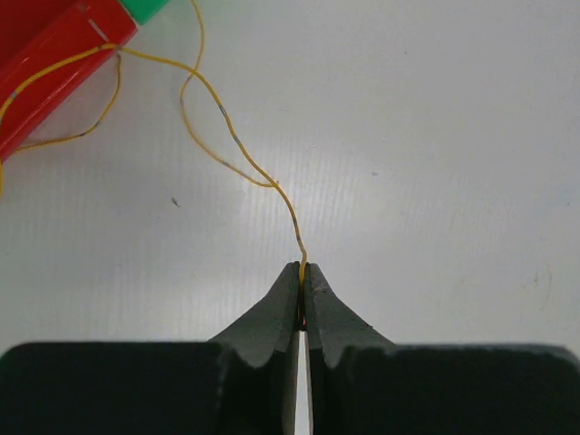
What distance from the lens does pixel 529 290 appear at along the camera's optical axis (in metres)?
0.337

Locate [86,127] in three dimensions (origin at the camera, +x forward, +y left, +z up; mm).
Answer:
(230, 114, 51)

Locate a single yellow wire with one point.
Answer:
(254,164)

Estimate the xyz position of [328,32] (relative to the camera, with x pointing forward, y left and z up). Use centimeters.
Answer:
(25.5, -2.4, 11.6)

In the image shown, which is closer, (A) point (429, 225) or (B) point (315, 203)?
(B) point (315, 203)

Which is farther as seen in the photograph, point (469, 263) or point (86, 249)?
point (469, 263)

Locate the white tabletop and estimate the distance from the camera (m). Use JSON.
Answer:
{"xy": [437, 127], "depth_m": 0.286}

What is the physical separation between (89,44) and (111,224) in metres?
0.099

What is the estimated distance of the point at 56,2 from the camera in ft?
0.664

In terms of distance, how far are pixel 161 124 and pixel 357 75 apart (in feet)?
0.418

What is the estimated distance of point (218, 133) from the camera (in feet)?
0.814

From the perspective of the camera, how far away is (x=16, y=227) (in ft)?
0.754

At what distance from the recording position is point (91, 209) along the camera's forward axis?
0.781 ft

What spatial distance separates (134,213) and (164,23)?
110 millimetres

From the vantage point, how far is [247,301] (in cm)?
27.1

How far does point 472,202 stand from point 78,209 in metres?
0.271

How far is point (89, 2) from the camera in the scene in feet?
0.594

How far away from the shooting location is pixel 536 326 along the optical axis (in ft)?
1.138

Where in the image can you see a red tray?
(26, 34)
